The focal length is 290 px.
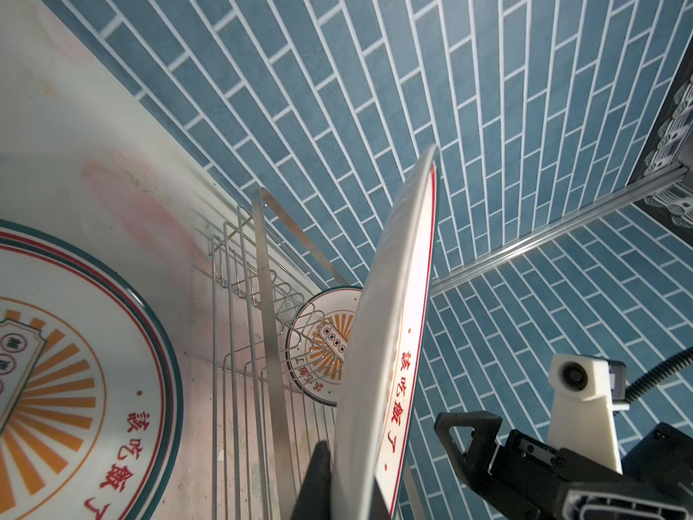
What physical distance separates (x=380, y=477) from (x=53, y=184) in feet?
1.066

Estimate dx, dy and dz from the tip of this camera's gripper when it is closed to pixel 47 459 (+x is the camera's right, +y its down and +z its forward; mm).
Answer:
(-167, 47, 62)

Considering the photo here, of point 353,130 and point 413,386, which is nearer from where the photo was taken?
point 413,386

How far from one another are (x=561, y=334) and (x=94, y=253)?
0.911 meters

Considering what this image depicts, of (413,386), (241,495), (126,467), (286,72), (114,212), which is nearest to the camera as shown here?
(413,386)

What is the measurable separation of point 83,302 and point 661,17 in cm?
87.4

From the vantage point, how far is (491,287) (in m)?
0.865

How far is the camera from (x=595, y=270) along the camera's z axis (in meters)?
0.773

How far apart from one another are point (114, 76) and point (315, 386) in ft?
1.587

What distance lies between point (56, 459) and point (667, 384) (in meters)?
0.959

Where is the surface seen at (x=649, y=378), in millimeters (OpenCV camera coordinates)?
(218, 80, 211)

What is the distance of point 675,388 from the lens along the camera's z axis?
23.58 inches

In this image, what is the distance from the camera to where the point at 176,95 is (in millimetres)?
436

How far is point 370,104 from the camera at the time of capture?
1.683 feet

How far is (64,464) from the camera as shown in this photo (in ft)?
0.511

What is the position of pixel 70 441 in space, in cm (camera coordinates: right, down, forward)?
(-16.9, 10.3, 16.4)

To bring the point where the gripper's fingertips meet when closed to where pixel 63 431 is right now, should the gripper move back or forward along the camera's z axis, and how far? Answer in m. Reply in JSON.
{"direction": "forward", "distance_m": 0.073}

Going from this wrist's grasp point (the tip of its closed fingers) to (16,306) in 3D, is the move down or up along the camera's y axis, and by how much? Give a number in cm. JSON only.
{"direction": "up", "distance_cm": 3.2}

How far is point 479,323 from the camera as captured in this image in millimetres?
824

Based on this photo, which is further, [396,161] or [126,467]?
[396,161]

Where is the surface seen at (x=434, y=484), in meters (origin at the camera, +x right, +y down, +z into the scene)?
(0.211, 0.504, 0.667)

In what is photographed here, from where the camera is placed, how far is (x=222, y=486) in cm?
25.0

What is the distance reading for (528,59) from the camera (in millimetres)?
526

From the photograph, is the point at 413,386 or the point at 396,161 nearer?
the point at 413,386

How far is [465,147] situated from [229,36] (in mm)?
453

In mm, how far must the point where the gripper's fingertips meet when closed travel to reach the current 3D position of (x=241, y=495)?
253

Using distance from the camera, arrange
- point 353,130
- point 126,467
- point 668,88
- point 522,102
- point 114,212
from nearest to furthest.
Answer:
1. point 126,467
2. point 114,212
3. point 353,130
4. point 522,102
5. point 668,88
